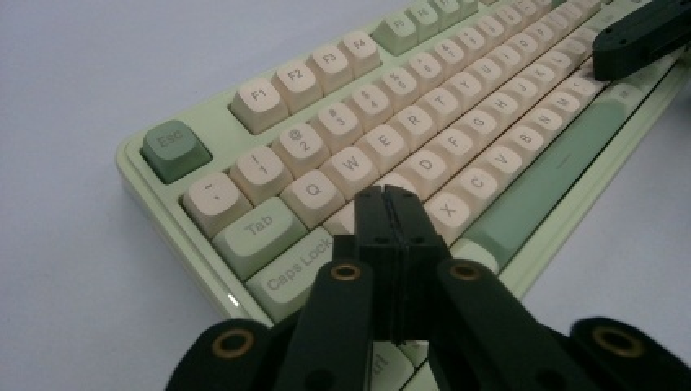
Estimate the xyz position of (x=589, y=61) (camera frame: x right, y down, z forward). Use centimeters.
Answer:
(13.8, -7.5, 19.7)

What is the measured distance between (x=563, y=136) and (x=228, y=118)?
0.152 meters

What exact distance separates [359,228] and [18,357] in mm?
127

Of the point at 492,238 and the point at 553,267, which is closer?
the point at 492,238

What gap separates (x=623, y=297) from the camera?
5.89 inches

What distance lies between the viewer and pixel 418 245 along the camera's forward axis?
0.075m

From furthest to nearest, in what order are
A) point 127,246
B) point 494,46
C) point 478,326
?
1. point 494,46
2. point 127,246
3. point 478,326

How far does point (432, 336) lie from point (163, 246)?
0.116m

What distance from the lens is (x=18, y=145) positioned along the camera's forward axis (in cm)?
16.2

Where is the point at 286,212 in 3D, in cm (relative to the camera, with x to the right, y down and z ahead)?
(-2.0, 0.6, 12.1)

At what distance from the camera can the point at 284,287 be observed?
109mm

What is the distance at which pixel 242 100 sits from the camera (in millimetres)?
138

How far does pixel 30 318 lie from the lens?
0.408 feet

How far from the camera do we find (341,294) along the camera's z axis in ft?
0.212

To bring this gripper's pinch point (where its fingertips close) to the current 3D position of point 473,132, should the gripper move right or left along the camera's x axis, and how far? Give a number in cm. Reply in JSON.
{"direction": "right", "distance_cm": 4.6}

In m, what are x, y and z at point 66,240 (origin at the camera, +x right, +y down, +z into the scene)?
(-0.112, 0.018, 0.141)

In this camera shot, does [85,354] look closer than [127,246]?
Yes

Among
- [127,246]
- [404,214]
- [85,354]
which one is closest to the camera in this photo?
[404,214]

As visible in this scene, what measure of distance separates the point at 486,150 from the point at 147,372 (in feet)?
0.511

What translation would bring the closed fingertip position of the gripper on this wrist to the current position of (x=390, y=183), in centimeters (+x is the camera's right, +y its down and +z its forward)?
(0.7, -1.1, 2.2)

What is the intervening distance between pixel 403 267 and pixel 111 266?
12.2cm

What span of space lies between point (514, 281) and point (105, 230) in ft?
0.530

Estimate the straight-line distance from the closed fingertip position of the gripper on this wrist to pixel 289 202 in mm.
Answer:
33

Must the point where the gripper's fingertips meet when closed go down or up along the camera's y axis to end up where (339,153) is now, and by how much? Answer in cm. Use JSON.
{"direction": "up", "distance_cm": 2.3}

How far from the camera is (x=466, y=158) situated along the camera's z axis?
147mm

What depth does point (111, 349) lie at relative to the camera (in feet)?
0.400

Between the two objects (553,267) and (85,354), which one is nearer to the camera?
(85,354)
